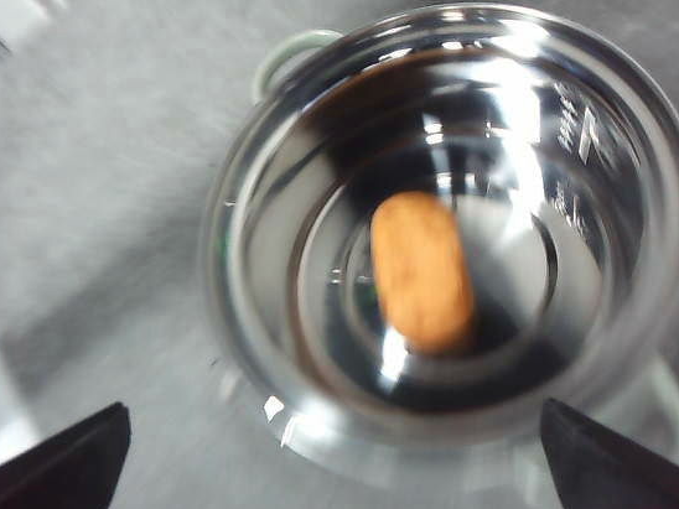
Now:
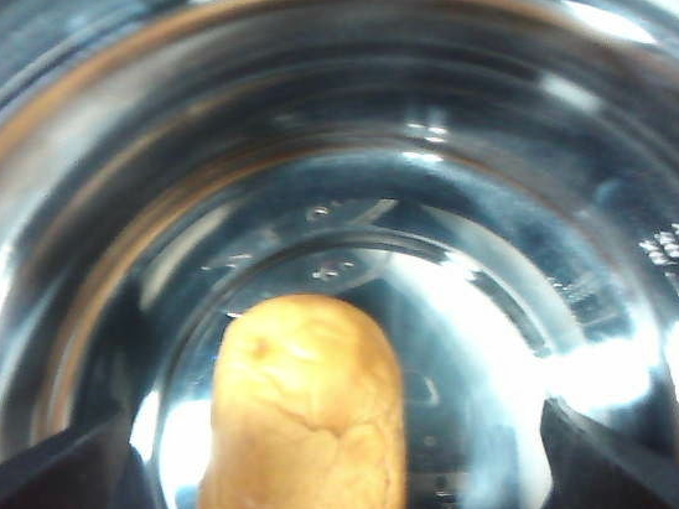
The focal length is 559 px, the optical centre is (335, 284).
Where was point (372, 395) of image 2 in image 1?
[438, 216]
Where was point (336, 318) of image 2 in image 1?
[419, 197]
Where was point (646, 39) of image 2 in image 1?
[503, 59]
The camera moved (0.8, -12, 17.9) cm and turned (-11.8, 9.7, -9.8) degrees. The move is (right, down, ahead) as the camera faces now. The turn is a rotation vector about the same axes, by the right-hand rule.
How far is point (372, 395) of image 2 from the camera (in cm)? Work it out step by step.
Match in image 1: (438, 216)
Lens distortion: small
Corrected for the turn = (438, 216) rotated by (11.8, -9.7, 9.8) degrees = (365, 108)
Disparity in y = 108 - 395 = -287 px
Pixels from centre = 108 - 284 = -176 px
Depth = (focal length * move down - pixels from centre * move ahead) / disparity = (559 * (-12) - (-176) * 17.9) / (-287) = (-6708 - (-3150.4)) / (-287) = -3557.6 / (-287) = 12.4 cm
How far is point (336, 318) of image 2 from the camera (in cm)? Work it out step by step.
Match in image 1: (419, 197)
Lens distortion: small
Corrected for the turn = (419, 197) rotated by (11.8, -9.7, 9.8) degrees = (350, 84)
Disparity in y = 84 - 318 = -234 px
Pixels from centre = 84 - 284 = -200 px
Depth = (focal length * move down - pixels from centre * move ahead) / disparity = (559 * (-12) - (-200) * 17.9) / (-234) = (-6708 - (-3580)) / (-234) = -3128 / (-234) = 13.4 cm
